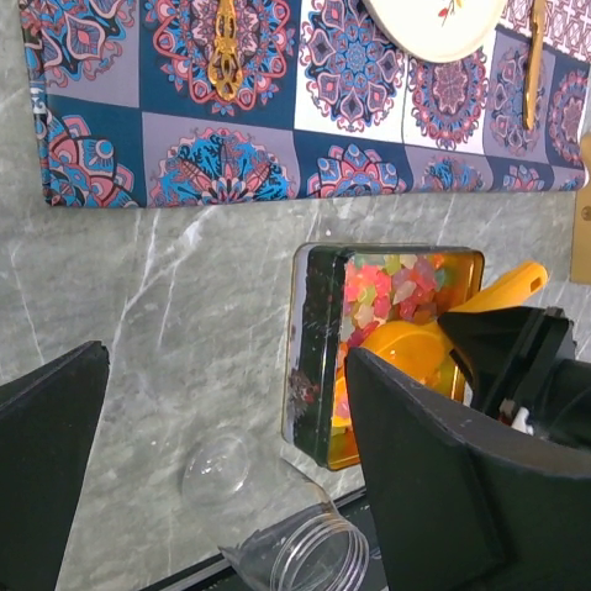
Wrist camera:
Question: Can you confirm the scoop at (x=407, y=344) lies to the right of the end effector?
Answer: Yes.

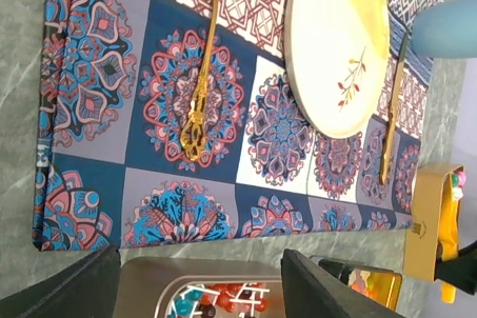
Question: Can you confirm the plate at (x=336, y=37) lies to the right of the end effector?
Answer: Yes.

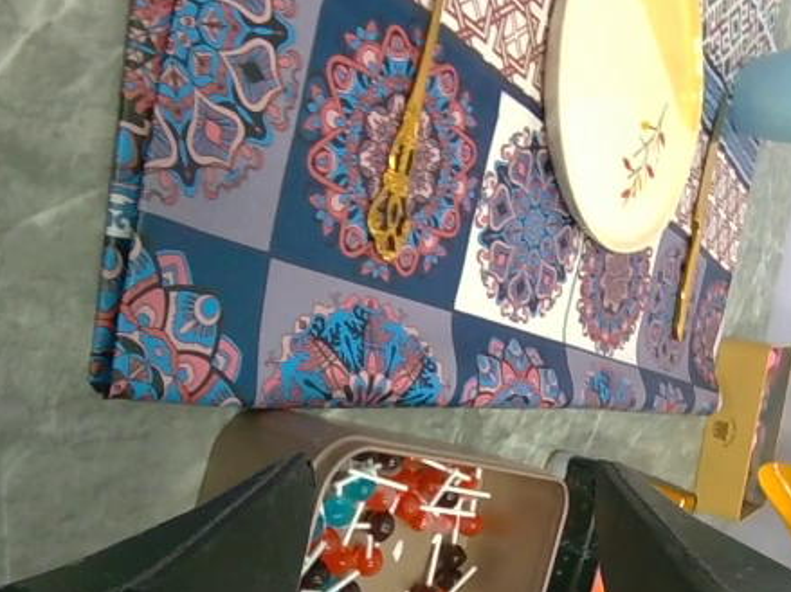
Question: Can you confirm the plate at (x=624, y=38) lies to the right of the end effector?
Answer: Yes.

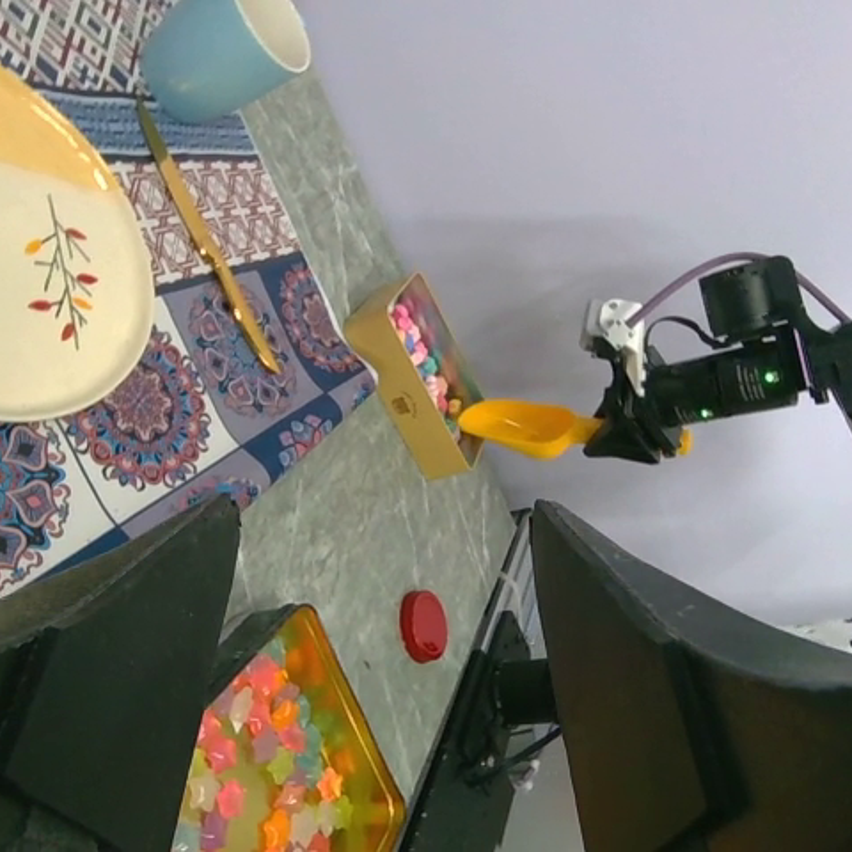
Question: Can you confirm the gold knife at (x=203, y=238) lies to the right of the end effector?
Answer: No.

